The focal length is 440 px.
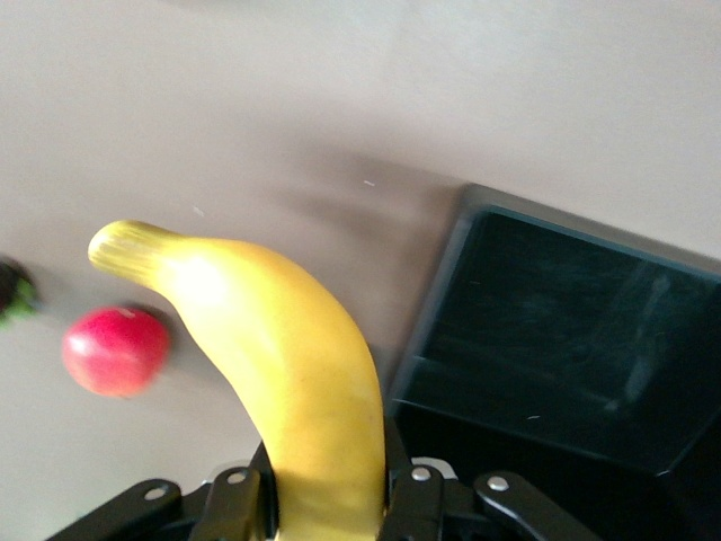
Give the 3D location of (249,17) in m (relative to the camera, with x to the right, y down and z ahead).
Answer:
(-0.079, -0.179, 0.300)

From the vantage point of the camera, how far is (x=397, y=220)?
35.2 cm

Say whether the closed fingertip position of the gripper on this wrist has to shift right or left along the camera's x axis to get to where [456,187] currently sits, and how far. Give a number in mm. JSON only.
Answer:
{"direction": "right", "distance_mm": 82}

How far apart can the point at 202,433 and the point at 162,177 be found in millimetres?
281

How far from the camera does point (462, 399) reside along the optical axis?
418mm

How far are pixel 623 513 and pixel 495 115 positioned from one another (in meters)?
0.371

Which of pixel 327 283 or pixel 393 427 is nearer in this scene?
pixel 393 427

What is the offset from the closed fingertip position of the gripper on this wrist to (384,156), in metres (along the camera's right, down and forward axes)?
(0.026, -0.153, 0.167)

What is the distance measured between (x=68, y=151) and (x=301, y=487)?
0.365 metres

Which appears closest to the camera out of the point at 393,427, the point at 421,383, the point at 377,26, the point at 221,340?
the point at 221,340

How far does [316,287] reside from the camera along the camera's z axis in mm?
124

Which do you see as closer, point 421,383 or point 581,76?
point 581,76

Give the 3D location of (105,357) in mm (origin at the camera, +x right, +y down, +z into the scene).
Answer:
(-217, 69, 364)

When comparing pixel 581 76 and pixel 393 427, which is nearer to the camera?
pixel 393 427

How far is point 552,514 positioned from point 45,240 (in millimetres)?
450

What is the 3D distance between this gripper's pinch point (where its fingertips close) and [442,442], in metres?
0.264

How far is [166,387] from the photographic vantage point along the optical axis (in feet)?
1.483

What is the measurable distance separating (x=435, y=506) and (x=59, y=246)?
420 millimetres

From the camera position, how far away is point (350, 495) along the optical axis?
0.113m

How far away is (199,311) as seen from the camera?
119 mm

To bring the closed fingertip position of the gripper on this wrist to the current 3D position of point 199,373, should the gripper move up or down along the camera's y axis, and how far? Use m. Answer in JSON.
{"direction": "down", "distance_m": 0.037}

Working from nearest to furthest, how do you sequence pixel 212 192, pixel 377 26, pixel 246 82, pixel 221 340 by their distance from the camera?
pixel 221 340 → pixel 377 26 → pixel 246 82 → pixel 212 192

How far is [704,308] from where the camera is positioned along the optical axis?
357mm

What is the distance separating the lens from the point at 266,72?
314mm

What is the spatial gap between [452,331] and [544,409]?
4.92 inches

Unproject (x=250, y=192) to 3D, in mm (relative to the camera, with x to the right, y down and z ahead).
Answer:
(-92, -67, 353)

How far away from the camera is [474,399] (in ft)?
1.368
